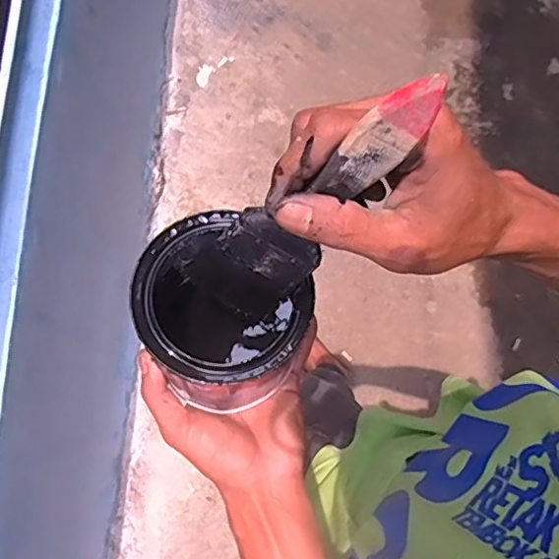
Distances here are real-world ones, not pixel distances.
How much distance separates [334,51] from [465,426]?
1.366m

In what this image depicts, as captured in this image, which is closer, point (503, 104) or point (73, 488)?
point (73, 488)

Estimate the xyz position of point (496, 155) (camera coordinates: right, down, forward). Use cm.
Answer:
(58.5, -33.6, 158.5)

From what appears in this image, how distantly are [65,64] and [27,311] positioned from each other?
1.380 feet

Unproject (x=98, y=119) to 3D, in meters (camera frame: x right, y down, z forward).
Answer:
(-0.360, -0.319, 1.170)

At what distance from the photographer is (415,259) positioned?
260mm

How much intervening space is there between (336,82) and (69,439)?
3.631 feet

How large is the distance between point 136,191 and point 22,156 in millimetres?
491

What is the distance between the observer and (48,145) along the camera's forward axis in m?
0.939

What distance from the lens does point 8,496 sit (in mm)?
886

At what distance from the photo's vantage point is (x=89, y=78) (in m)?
1.087

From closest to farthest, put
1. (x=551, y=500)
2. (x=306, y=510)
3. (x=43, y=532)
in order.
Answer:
(x=551, y=500), (x=306, y=510), (x=43, y=532)

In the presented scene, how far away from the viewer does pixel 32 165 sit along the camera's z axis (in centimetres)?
89.5

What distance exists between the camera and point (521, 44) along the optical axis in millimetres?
1599

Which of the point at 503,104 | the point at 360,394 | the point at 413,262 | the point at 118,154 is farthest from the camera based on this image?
the point at 503,104

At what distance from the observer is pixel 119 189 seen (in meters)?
1.296

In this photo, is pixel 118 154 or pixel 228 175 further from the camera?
pixel 228 175

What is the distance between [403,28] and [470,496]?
1516mm

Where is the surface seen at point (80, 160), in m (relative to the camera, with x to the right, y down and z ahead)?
(-0.369, -0.220, 1.088)

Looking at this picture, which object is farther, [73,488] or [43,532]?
[73,488]

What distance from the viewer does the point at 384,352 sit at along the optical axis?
142.2cm

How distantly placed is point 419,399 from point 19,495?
895mm

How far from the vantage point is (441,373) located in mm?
1409
